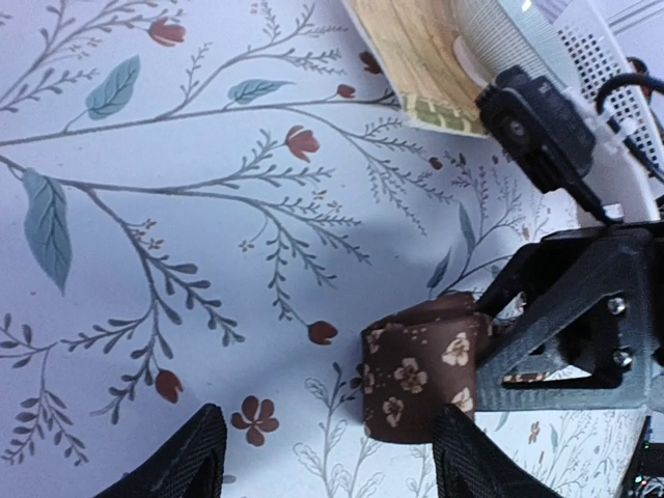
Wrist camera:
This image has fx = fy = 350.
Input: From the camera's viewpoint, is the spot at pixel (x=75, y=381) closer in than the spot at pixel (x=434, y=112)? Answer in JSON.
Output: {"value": true}
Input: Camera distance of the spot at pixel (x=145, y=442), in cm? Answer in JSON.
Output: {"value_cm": 8.7}
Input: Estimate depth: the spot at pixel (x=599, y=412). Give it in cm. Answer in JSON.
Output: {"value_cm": 26.8}
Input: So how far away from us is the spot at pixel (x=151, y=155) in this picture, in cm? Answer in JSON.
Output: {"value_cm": 10.6}
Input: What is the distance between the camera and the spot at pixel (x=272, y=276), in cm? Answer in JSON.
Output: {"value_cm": 12.1}
